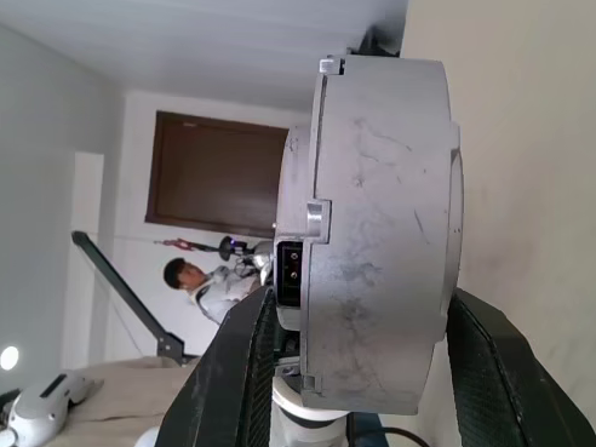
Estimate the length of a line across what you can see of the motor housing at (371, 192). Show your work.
Actual size ~ 7.4 cm
Edges: (355, 410), (382, 58)
Apparent size = sqrt((382 - 355)**2 + (410 - 58)**2) = 353 px
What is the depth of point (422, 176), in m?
0.084
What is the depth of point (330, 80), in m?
0.097
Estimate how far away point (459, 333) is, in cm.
9.0
